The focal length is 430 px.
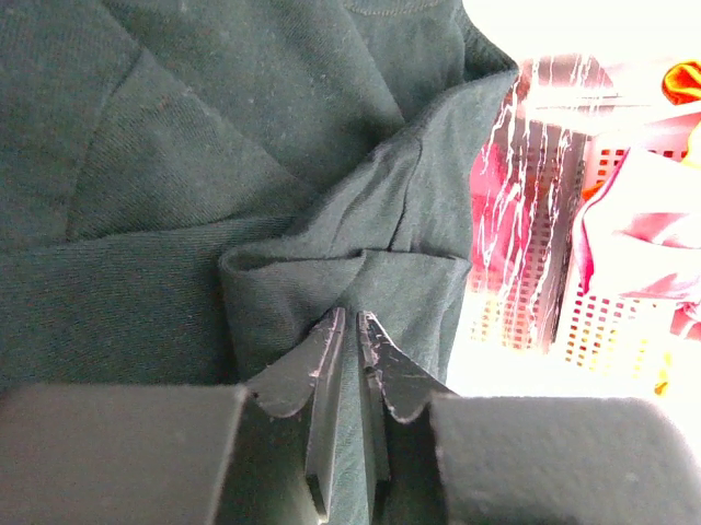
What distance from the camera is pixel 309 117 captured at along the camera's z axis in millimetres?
131

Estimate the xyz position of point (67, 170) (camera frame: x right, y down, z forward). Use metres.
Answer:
(-0.056, -0.019, 0.083)

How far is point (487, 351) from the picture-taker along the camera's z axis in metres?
0.310

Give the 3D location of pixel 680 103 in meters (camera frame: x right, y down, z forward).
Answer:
(0.295, -0.147, 0.379)

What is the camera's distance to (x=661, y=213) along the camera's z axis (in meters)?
0.362

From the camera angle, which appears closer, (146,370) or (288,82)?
(146,370)

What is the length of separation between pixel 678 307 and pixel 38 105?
53.7 centimetres

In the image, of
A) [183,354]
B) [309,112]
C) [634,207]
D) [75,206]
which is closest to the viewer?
[75,206]

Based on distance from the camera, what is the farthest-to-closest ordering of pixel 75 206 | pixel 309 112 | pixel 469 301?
pixel 469 301, pixel 309 112, pixel 75 206

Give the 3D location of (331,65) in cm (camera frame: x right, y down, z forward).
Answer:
(-0.6, -6.2, 13.1)

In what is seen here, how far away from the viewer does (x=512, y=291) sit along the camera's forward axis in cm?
33.0

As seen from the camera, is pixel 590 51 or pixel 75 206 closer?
pixel 75 206

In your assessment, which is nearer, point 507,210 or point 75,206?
point 75,206

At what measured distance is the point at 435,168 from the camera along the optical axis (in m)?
0.178

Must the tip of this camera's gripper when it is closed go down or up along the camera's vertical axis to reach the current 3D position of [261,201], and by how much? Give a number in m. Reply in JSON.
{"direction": "up", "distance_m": 0.037}

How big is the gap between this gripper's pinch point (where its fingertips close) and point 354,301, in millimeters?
8

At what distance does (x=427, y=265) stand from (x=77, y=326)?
131mm

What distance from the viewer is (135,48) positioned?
3.48 inches

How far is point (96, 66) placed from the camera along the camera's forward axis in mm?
83

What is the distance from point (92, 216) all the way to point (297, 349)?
0.053 meters

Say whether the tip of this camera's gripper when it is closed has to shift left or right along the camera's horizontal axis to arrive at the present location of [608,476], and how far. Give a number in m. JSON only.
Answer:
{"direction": "right", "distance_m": 0.020}

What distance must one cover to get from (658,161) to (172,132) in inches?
15.02

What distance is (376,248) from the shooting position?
160mm

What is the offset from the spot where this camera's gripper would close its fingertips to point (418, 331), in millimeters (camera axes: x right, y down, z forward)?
(31, 9, 38)

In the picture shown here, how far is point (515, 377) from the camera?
39.3 centimetres

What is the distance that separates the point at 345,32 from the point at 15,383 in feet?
0.406

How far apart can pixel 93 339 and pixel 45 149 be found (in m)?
0.039
